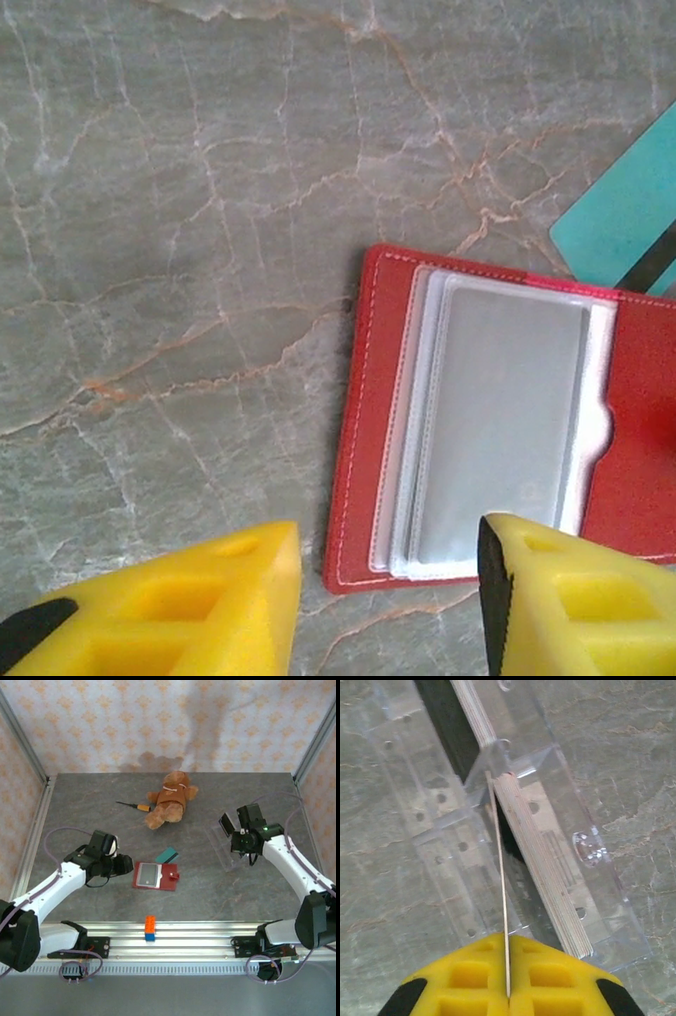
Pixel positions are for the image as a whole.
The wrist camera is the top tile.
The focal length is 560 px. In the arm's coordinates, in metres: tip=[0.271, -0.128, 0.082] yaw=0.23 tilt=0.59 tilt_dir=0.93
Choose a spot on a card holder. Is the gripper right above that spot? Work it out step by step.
Card holder: at (657, 423)
Going straight down, the gripper lands at: (277, 443)
Error right in the image ≈ 0.144 m
Error up in the image ≈ -0.010 m (as if seen from straight overhead; perspective puts the point's pixel above the landing spot)
Image right, in the arm's axes = (cos(yaw), sin(yaw)) = (cos(0.23), sin(0.23)) = (0.974, 0.228)
Image up, in the arm's axes = (-sin(yaw), cos(yaw)) = (-0.228, 0.974)
Move = error right × image right + error up × image up = 0.144 × (0.974, 0.228) + (-0.010) × (-0.228, 0.974) = (0.143, 0.023) m
Target = tip + move = (0.271, -0.128) + (0.143, 0.023) = (0.414, -0.105) m
Length of the move = √(0.143² + 0.023²) = 0.145 m
Lined up (within 0.02 m)? 0.145 ≥ 0.02, so no
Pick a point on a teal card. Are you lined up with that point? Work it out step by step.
Teal card: at (636, 204)
Going straight down, the gripper lands at: (277, 443)
Error right in the image ≈ 0.137 m
Error up in the image ≈ 0.073 m
Image right, in the arm's axes = (cos(yaw), sin(yaw)) = (cos(0.23), sin(0.23)) = (0.974, 0.228)
Image up, in the arm's axes = (-sin(yaw), cos(yaw)) = (-0.228, 0.974)
Move = error right × image right + error up × image up = 0.137 × (0.974, 0.228) + 0.073 × (-0.228, 0.974) = (0.117, 0.102) m
Target = tip + move = (0.271, -0.128) + (0.117, 0.102) = (0.388, -0.026) m
Length of the move = √(0.117² + 0.102²) = 0.155 m
Lined up (within 0.02 m)? 0.155 ≥ 0.02, so no
